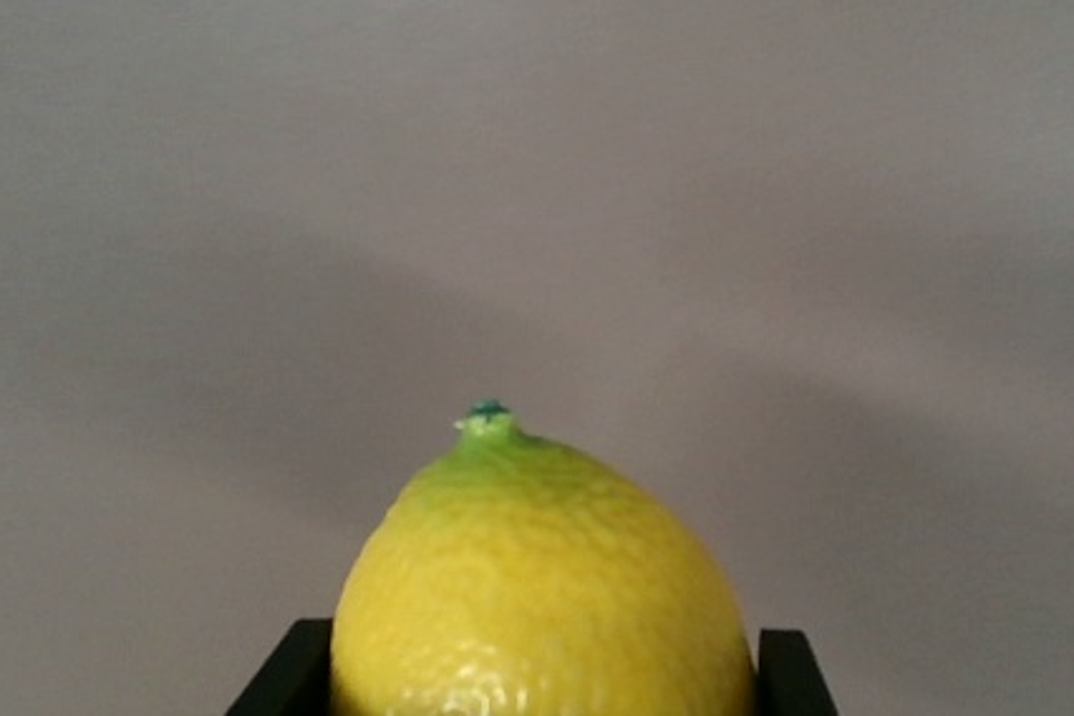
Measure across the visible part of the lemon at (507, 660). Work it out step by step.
True size ≈ 5.9 cm
Endpoints: (334, 660), (750, 660)
Size in pixels = 750 − 334 = 416 px
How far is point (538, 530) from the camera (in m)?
0.136
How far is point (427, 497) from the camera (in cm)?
14.5
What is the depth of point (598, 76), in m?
0.261
